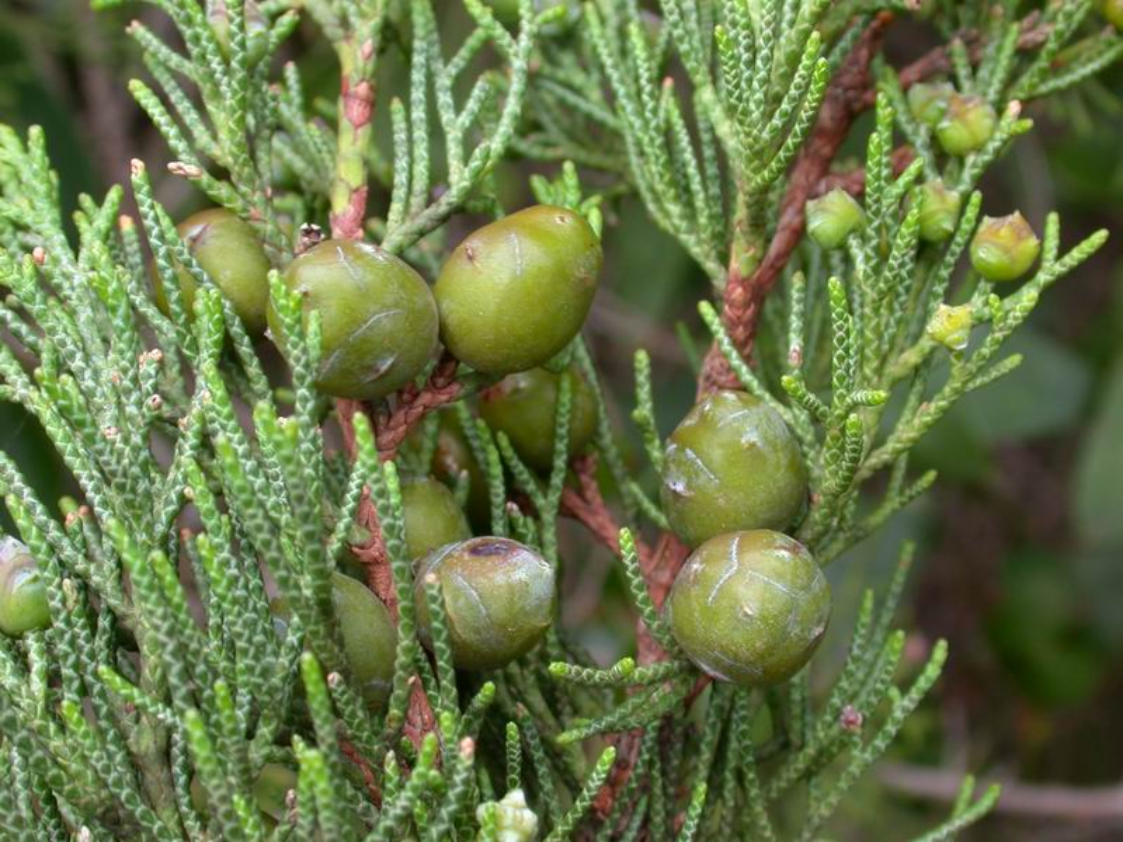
Input: How far is the small unripe cone bud @ (1004, 247) from me, looking through this camera?
A) 0.111 m
B) 0.054 m
C) 0.077 m
D) 0.158 m
Output: A) 0.111 m
Input: I'd like to know the width of the juniper cone @ (518, 289).
Output: 0.010 m
Input: Tell me the distance from the camera to the reddish-brown twig @ (792, 206).
A) 0.242 m
B) 0.123 m
C) 0.062 m
Output: B) 0.123 m
